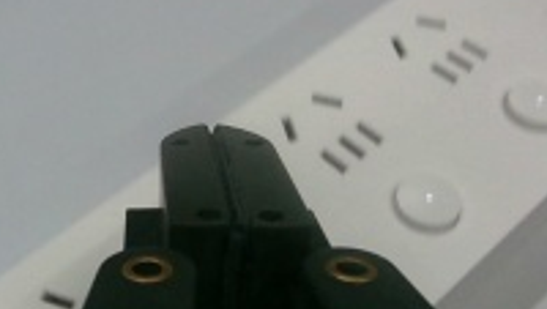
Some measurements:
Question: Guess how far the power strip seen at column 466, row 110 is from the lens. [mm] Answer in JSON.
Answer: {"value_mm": 162}

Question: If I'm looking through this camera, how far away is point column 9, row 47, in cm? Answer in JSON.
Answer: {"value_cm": 21.4}

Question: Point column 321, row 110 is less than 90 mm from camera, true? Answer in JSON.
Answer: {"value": false}

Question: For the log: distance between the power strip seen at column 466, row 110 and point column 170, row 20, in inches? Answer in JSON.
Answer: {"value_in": 4.5}

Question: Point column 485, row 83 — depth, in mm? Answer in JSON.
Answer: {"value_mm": 168}

